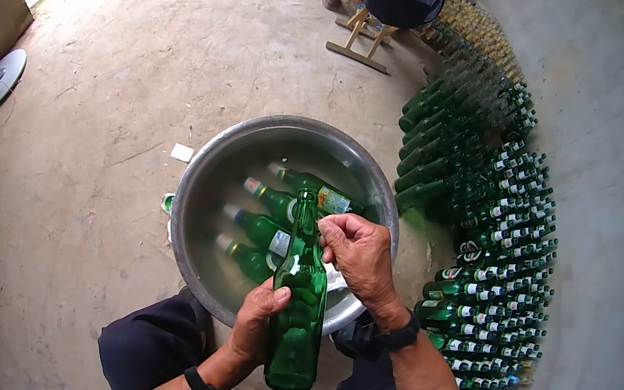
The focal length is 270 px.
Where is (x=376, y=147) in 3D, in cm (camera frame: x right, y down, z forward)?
(24.8, -18.2, 102.0)

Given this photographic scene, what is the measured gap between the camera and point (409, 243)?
95.0cm

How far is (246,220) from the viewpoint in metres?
0.560

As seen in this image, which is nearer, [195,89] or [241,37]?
[195,89]

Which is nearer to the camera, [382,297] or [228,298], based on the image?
[382,297]

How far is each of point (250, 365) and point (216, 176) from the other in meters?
0.377

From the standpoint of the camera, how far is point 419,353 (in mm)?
285

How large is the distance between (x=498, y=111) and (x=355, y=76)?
0.775 metres

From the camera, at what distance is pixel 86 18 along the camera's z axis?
0.791 m

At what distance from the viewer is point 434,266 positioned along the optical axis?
37.91 inches

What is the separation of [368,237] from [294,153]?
36.7 centimetres

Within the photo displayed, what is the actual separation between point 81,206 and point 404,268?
1136 mm

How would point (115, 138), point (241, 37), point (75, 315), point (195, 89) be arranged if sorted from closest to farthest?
point (75, 315) → point (115, 138) → point (195, 89) → point (241, 37)

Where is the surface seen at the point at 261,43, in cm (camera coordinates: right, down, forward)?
(-20.2, -64.0, 100.6)

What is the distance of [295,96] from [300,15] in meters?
0.532

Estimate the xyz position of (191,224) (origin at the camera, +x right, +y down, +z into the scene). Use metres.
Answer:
(-0.233, 0.059, 0.491)

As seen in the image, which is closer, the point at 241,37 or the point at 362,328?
the point at 362,328

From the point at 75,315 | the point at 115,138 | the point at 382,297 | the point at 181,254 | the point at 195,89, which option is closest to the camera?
the point at 382,297

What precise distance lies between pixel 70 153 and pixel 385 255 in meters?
1.002

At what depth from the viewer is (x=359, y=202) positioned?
0.625 m

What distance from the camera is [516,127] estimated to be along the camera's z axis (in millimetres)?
1242

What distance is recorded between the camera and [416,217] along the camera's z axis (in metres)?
0.977

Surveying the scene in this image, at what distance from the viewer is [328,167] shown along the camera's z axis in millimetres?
624
